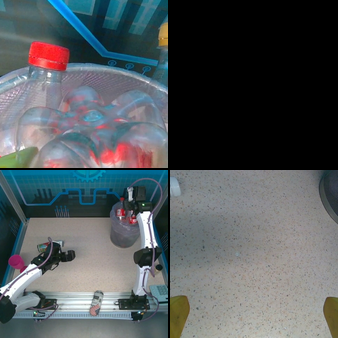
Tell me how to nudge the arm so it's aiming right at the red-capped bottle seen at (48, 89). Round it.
Aiming the tool tip at the red-capped bottle seen at (48, 89) without moving forward requires 0.04 m to the left and 0.00 m up.
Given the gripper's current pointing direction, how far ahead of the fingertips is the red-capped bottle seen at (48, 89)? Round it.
The red-capped bottle seen at (48, 89) lies ahead of the gripper tips, along the gripper axis, by 0.07 m.
